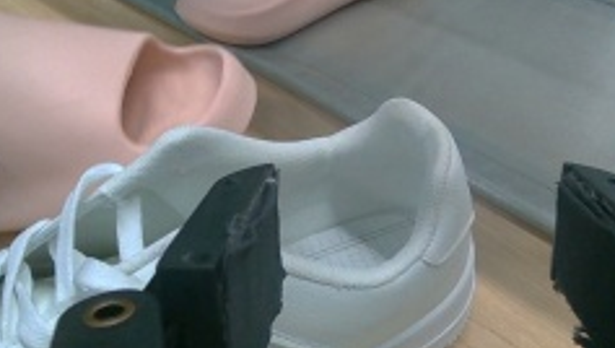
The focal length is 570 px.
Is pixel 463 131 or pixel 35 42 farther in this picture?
pixel 463 131

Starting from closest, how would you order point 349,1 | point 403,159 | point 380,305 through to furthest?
1. point 380,305
2. point 403,159
3. point 349,1

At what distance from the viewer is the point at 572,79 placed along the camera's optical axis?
36.9cm

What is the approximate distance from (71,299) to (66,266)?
12mm

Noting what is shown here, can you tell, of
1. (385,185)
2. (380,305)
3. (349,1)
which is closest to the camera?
(380,305)

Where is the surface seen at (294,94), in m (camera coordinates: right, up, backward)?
(-0.008, 0.053, -0.383)

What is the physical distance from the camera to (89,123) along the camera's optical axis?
28.1cm

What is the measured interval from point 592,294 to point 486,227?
0.214 meters

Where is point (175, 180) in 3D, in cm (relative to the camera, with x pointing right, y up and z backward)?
(-4.7, -0.2, -21.1)

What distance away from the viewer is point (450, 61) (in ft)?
1.292

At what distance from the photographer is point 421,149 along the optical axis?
0.672 ft

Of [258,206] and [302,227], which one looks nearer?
[258,206]

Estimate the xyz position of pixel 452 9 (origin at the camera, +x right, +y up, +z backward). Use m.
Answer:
(0.117, 0.132, -0.441)

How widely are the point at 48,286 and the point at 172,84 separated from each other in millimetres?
153

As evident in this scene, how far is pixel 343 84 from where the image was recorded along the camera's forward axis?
15.09 inches

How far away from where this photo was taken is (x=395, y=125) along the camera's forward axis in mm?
217

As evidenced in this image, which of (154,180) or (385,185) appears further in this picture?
(385,185)

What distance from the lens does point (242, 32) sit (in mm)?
398

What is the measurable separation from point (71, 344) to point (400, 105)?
17.0cm

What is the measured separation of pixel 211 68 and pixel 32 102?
9.4 centimetres

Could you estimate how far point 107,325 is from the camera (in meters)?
0.067

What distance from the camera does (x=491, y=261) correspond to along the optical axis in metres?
0.276
